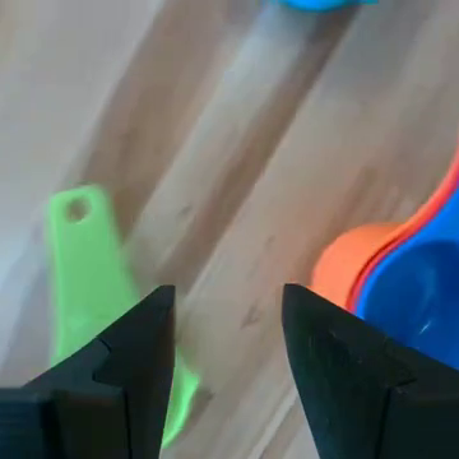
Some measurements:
From the camera, which is not to the left of the other, the green cup at (x=86, y=255) or the orange cup at (x=356, y=255)?
the orange cup
Which way should a wrist camera swing, left or right, to re-center its view from the orange cup at (x=356, y=255) to the green cup at (x=86, y=255)?
left
